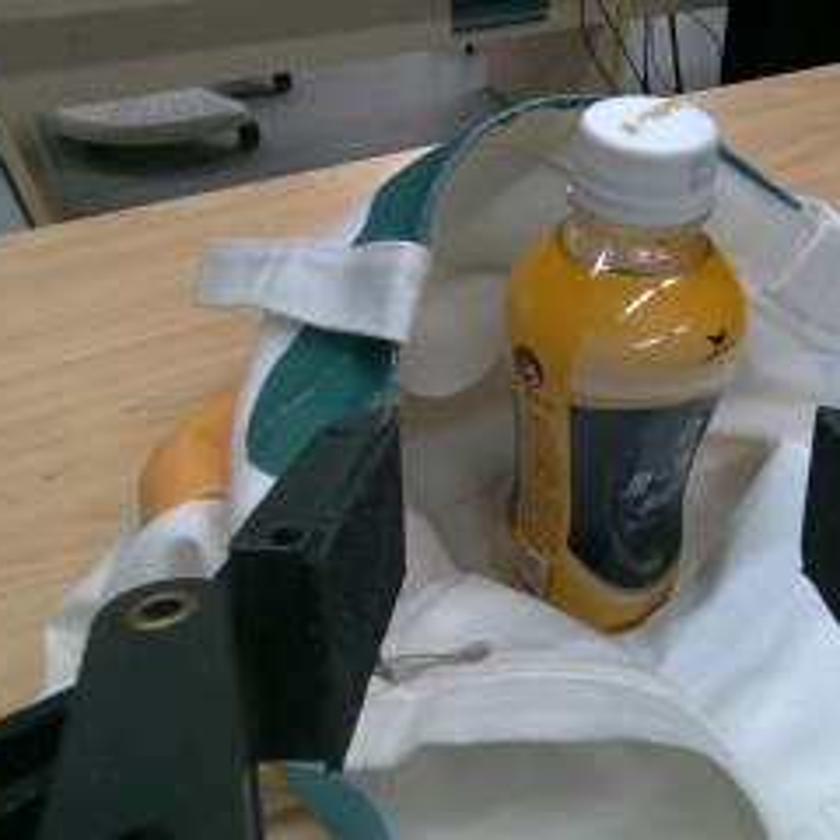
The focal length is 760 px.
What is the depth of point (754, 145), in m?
0.543
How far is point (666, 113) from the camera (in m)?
0.157
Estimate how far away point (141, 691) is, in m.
0.055
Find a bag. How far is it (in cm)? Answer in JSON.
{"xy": [691, 726], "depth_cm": 17.0}
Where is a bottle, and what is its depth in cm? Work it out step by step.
Position in the image: (624, 306)
Endpoints: (506, 327), (718, 389)
Apparent span = √((718 - 506)² + (389 - 327)²) = 221 px
Physical span ≈ 5.2 cm
Distance = focal length · physical span / apparent span = 760 · 5.2 / 221 = 17.9 cm
